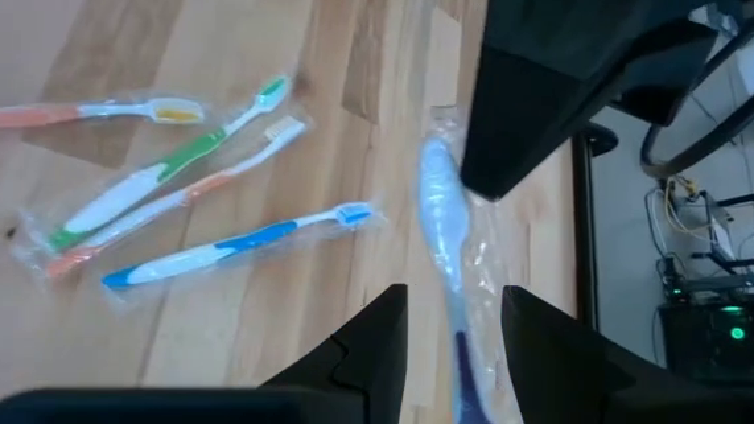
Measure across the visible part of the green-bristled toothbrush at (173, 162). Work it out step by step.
Real size ≈ 18.9 cm
Edge pixels: (50, 244), (289, 85)
Size in the image = √((289 − 50)² + (244 − 85)²) = 287 px
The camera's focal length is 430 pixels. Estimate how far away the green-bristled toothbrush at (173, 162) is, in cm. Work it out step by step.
Distance = focal length × real size / size in the image = 430 × 18.9 / 287 = 28.3 cm
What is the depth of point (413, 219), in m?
0.396
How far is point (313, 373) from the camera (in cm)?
6.3
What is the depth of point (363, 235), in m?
0.357
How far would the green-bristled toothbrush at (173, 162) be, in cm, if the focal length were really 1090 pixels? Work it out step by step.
Distance = focal length × real size / size in the image = 1090 × 18.9 / 287 = 71.8 cm
